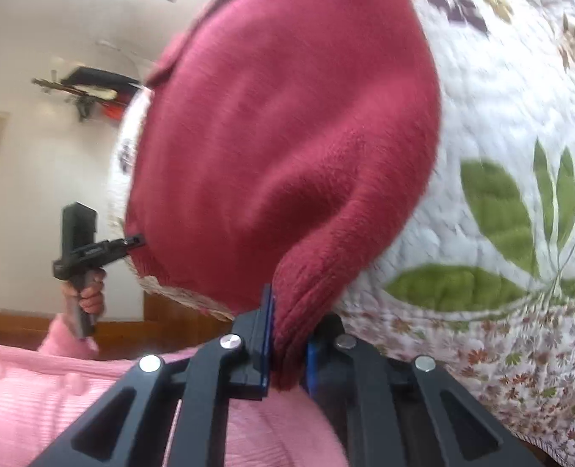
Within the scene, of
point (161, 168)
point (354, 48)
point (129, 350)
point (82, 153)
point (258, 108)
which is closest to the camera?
point (354, 48)

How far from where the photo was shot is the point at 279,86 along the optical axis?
0.15 metres

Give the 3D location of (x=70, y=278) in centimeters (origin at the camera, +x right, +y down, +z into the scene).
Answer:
(-34.7, 7.4, 30.3)

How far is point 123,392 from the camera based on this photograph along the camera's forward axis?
0.168 feet

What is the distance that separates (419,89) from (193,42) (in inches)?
10.67

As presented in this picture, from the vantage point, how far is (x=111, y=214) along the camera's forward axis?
0.52 meters

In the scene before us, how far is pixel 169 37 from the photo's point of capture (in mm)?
1874

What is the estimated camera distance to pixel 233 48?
172mm

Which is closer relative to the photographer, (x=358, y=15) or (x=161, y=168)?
(x=358, y=15)

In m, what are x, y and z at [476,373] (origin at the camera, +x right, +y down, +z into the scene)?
(0.118, 0.088, 0.112)

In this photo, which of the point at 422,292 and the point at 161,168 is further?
the point at 161,168

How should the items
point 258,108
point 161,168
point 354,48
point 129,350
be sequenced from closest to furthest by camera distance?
point 354,48, point 258,108, point 161,168, point 129,350

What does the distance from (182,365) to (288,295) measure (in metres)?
0.05

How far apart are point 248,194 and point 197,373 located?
0.374 ft

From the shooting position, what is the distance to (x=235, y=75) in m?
0.17

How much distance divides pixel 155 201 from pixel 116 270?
253.2cm

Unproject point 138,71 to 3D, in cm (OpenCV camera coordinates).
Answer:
(-163.2, -175.7, 207.3)

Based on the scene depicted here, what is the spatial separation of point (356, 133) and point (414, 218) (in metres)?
0.05

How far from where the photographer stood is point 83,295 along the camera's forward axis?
31.0 centimetres

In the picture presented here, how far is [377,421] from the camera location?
0.05m

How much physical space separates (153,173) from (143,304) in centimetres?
272.4

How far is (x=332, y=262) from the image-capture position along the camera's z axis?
102mm

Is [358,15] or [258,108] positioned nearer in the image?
[358,15]
